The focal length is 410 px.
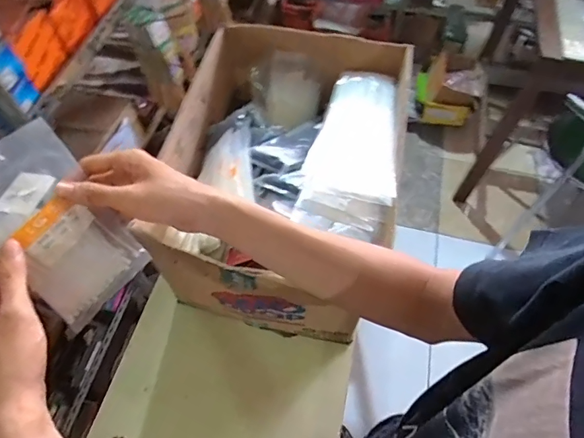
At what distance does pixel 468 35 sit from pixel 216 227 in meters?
2.183

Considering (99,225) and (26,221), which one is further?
(99,225)

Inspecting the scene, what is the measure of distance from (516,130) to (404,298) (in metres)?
1.568

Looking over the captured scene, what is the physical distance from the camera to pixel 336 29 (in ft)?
7.090

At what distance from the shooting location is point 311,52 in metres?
0.766

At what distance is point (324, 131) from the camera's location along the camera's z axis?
754 millimetres

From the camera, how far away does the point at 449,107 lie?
1.882 m

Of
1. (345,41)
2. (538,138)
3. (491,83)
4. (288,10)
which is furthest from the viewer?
(288,10)

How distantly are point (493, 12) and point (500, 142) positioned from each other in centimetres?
82.5

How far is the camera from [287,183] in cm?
59.4

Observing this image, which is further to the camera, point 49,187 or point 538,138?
point 538,138

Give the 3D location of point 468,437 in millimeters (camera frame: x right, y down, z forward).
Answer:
(127, 156, 315)

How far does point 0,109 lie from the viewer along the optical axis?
529 millimetres

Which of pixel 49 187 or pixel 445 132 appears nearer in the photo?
pixel 49 187

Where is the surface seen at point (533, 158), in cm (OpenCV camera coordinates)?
(108.1, -27.6, 188.4)

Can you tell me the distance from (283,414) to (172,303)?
27.4cm

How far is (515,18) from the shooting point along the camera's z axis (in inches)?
73.78

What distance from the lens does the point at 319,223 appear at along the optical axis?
539mm

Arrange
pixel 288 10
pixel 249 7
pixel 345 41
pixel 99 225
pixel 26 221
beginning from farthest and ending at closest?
pixel 288 10 → pixel 249 7 → pixel 345 41 → pixel 99 225 → pixel 26 221

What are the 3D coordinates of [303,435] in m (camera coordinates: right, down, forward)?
(0.017, 0.340, 0.680)

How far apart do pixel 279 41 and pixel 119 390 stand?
2.200 feet

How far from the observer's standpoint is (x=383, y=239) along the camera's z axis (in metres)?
0.539

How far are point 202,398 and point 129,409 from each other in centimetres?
12.9
